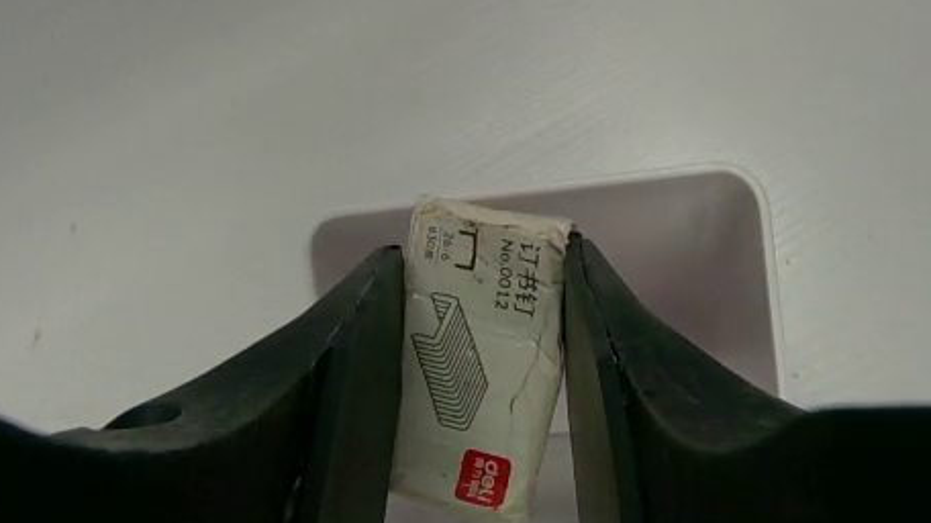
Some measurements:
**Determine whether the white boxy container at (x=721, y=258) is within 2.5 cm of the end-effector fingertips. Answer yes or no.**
no

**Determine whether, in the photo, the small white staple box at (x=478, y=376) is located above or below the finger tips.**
below

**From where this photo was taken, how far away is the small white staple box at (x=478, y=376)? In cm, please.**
13.6

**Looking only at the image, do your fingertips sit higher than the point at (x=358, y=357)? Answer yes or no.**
yes

